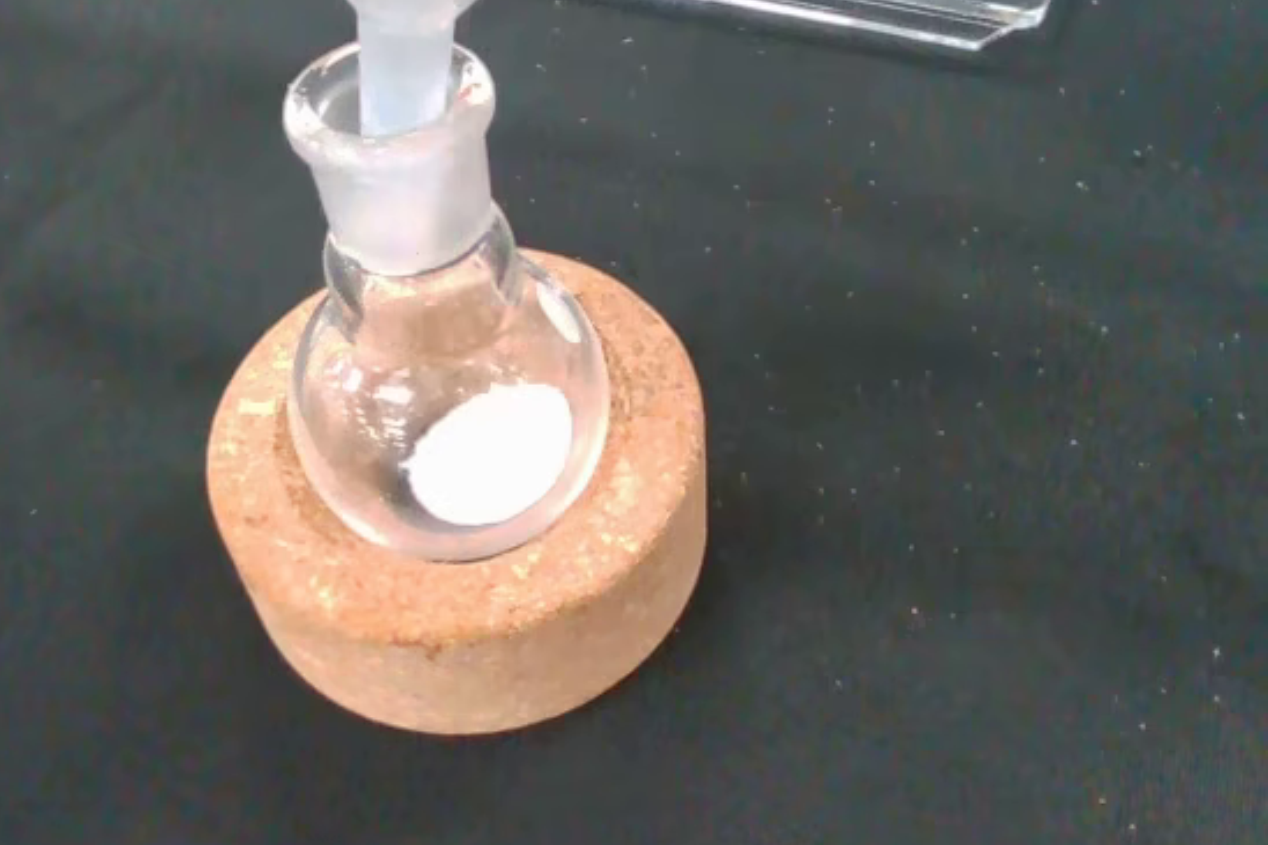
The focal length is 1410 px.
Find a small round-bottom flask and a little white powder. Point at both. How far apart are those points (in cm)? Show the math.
Small round-bottom flask: pixel (447, 406), depth: about 19.2 cm
Little white powder: pixel (494, 457), depth: about 19.4 cm
Gap in the image plane: about 0.9 cm
Depth gap = 19.4 - 19.2 = 0.2 cm
Distance = sqrt(gap in the image plane^2 + depth gap^2) = sqrt(0.9^2 + 0.2^2) = 0.9 cm
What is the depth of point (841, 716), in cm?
21.5
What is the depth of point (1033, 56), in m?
0.31
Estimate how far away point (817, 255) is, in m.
0.28
